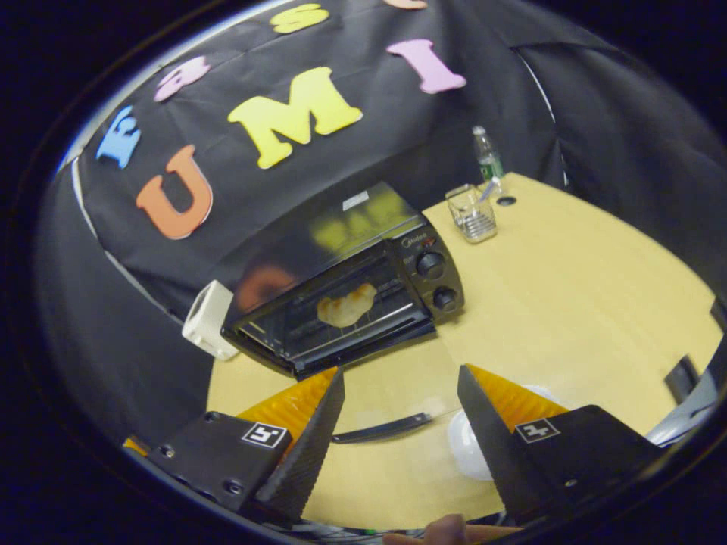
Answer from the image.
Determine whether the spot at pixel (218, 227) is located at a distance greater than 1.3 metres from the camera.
no

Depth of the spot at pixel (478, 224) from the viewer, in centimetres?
44.6 centimetres.

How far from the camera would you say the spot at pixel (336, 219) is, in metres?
0.388 metres.

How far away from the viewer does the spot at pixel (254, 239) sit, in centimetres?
Looks like 76.5 centimetres.

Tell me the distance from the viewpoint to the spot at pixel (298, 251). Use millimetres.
Roughly 352 millimetres.

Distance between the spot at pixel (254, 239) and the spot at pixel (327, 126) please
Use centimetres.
Around 47.6 centimetres, point to point.

